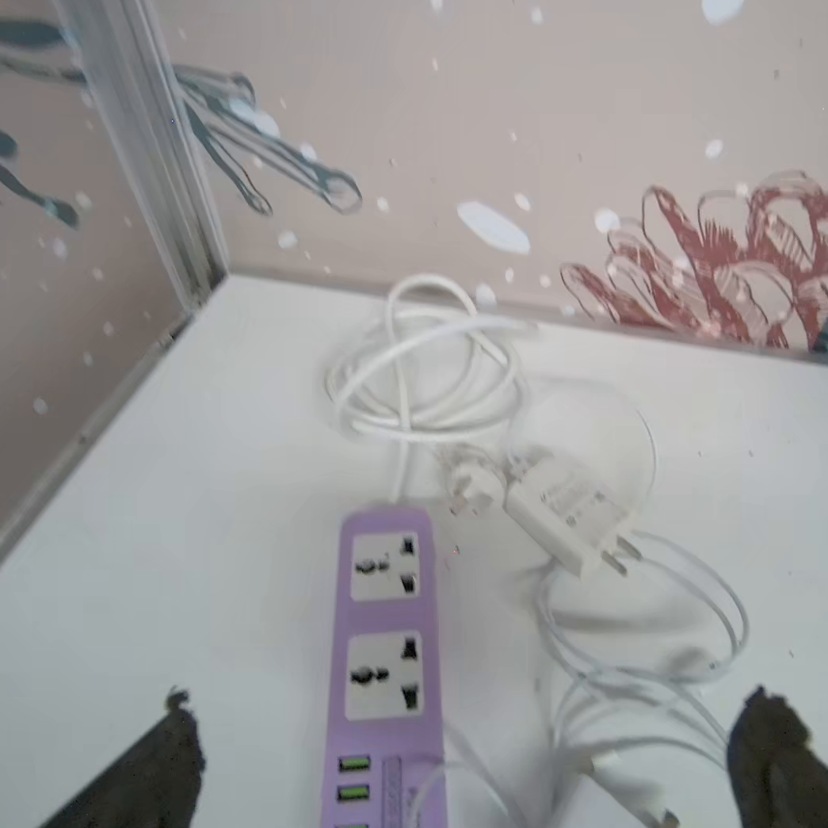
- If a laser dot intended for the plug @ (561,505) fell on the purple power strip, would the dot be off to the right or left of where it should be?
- left
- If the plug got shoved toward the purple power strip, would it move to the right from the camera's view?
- no
